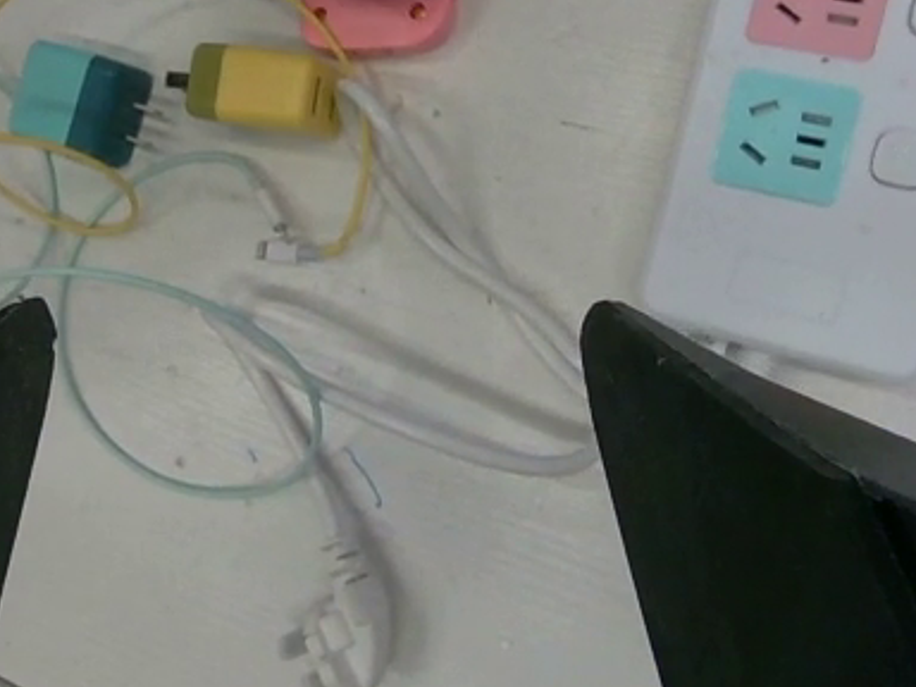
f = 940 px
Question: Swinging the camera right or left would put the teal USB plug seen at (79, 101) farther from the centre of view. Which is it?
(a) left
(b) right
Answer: (b)

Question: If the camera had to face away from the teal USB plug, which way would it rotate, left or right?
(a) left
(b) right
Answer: (b)

